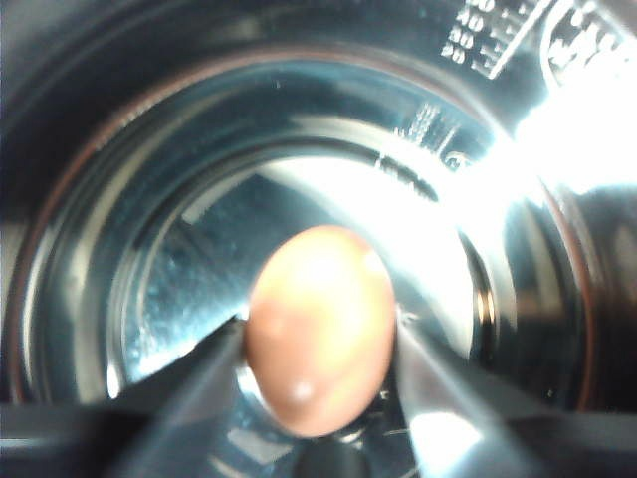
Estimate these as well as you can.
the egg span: 5.6 cm
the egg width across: 3.9 cm
